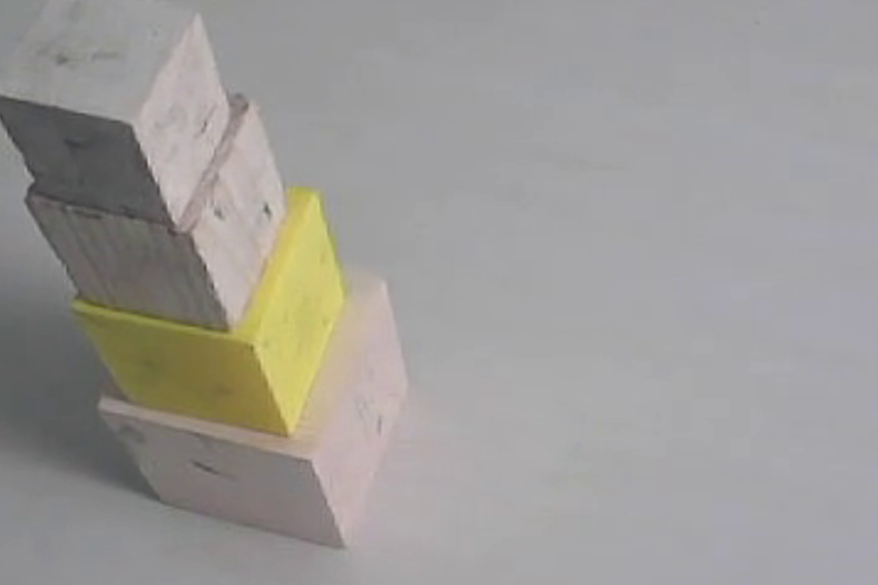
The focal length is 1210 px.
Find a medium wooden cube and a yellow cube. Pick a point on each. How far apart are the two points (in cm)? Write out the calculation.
Medium wooden cube: pixel (126, 261), depth ≈ 33.8 cm
Yellow cube: pixel (247, 377), depth ≈ 37.7 cm
Gap across the image ≈ 4.1 cm
Depth gap = 37.7 - 33.8 = 3.9 cm
Total distance = √(gap across the image² + depth gap²) = √(4.1² + 3.9²) = 5.7 cm
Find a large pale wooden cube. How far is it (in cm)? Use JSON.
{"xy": [111, 102], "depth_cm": 28.8}
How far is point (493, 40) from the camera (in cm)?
60.5
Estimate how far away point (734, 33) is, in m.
0.594
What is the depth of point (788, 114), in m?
0.566
